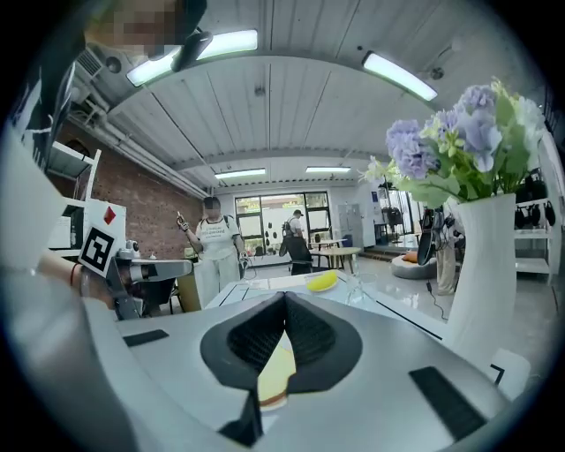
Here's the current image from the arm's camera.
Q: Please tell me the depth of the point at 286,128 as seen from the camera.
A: 211 centimeters.
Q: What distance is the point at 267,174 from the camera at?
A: 396 centimeters.
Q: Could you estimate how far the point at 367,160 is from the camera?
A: 300 centimeters.
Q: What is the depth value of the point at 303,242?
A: 230 centimeters.
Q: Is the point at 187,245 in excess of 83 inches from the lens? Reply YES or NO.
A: YES.
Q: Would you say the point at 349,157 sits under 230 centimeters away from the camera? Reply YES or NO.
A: NO.
